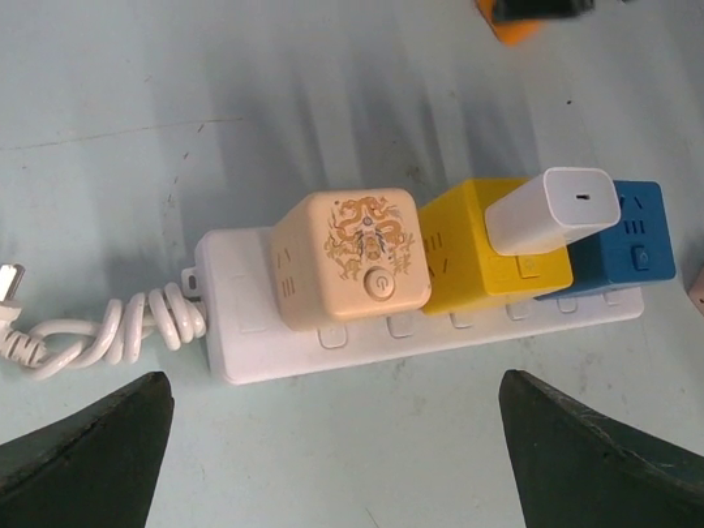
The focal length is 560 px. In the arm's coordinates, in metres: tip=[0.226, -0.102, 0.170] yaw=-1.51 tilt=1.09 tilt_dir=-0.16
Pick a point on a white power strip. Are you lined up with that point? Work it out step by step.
White power strip: pixel (261, 352)
Going straight down, the gripper lands at: (221, 394)
Offset right in the picture ≈ 0.013 m
Offset up in the picture ≈ 0.020 m
Picture right, in the arm's axes = (cos(yaw), sin(yaw)) = (cos(-1.51), sin(-1.51)) = (0.061, -0.998)
Picture up, in the arm's axes = (-sin(yaw), cos(yaw)) = (0.998, 0.061)
Move = offset right × picture right + offset up × picture up = 0.013 × (0.061, -0.998) + 0.020 × (0.998, 0.061) = (0.021, -0.012) m
New position = tip + move = (0.226, -0.102) + (0.021, -0.012) = (0.247, -0.114) m
Distance to move = √(0.021² + (-0.012)²) = 0.024 m
Lined up (within 0.02 m)? 0.024 ≥ 0.02, so no
